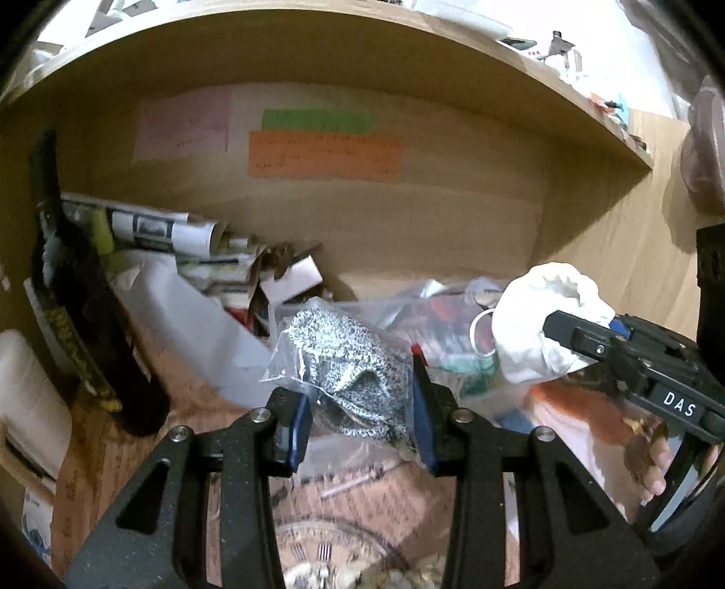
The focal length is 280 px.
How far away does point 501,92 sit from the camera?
0.636ft

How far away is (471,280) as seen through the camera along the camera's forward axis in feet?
1.591

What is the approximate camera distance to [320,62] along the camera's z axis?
0.192m

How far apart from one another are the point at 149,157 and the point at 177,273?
0.197 meters

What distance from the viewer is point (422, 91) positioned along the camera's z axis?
27.0cm

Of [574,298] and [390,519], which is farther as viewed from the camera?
[390,519]

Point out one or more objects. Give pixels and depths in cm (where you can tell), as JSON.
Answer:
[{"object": "clear plastic bin", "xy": [453, 326]}, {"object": "pouch", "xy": [540, 316], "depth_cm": 14.1}, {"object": "dark bottle", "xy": [77, 317]}, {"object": "clear plastic bag", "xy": [349, 363]}]

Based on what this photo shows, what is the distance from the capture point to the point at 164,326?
217mm

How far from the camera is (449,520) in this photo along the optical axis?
0.537ft

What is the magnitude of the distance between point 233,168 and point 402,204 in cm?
24.2

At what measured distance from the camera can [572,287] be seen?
138 millimetres

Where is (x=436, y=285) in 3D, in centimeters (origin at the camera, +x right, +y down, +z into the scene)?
(12.7, -1.3, 46.8)

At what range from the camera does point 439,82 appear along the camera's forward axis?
0.716ft

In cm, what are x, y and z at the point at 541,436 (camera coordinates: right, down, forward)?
(5.4, 4.3, 6.3)

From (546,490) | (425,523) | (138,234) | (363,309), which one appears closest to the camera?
(546,490)

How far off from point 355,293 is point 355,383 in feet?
1.162

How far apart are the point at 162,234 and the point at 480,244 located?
47.0cm

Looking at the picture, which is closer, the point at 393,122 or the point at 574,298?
the point at 574,298
